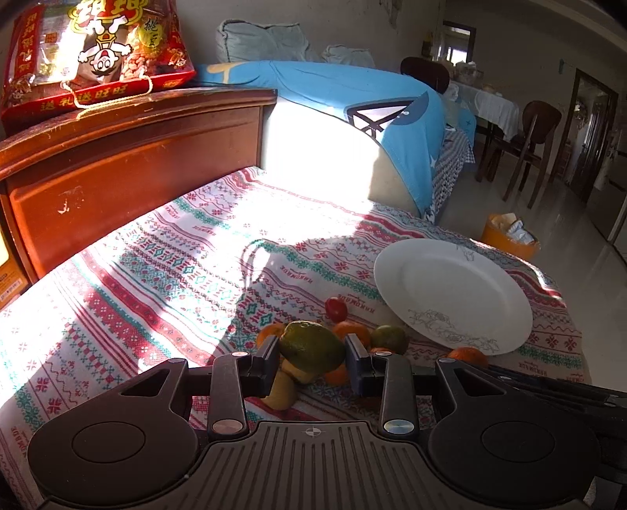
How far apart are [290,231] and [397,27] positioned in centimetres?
217.7

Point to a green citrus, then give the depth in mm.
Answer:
(390, 339), 226 mm

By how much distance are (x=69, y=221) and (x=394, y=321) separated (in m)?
0.380

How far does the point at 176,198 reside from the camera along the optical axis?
396 mm

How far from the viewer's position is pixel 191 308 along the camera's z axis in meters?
0.251

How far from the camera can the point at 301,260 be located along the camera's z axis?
338 mm

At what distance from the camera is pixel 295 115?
18.59 inches

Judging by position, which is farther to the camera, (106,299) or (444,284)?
(444,284)

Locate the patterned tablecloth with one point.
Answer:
(157, 275)

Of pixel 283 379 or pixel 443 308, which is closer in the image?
pixel 283 379

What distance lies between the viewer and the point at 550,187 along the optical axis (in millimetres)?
2837

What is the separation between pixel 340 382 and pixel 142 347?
0.165 metres

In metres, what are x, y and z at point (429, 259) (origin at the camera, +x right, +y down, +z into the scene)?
(0.151, -0.016, 0.364)

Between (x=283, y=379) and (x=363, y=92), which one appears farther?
(x=363, y=92)

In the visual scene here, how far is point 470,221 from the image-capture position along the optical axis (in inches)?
54.22

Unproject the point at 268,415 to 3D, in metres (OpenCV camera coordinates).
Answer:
(-0.032, 0.101, 0.186)

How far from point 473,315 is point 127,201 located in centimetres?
44.2

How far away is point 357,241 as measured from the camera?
1.253ft

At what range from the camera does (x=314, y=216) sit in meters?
0.419

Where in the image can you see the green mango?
(312,345)

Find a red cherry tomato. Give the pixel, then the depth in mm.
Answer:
[336,309], 265 mm
